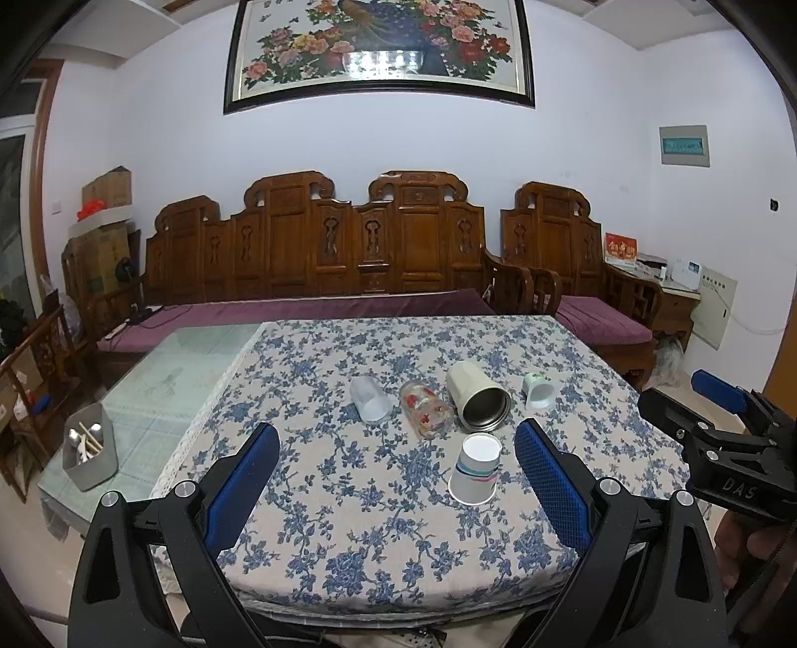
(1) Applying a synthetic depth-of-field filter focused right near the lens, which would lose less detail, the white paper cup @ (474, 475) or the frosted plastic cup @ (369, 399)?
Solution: the white paper cup
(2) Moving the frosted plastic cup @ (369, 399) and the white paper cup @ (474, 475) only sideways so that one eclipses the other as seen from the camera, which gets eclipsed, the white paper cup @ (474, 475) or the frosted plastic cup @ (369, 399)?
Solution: the frosted plastic cup
